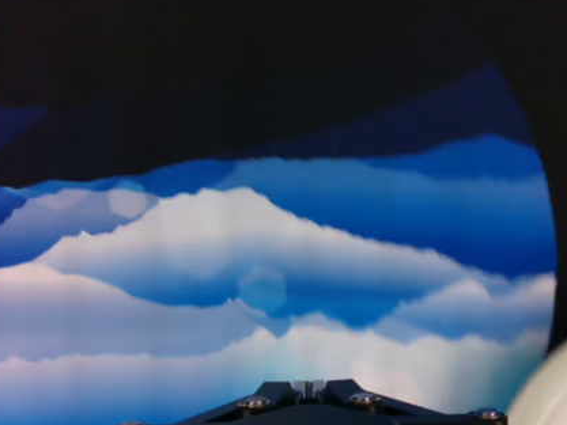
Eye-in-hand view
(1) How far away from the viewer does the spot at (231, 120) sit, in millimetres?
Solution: 317
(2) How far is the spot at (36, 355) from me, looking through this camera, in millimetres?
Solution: 325
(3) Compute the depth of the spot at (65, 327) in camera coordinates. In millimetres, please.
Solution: 324
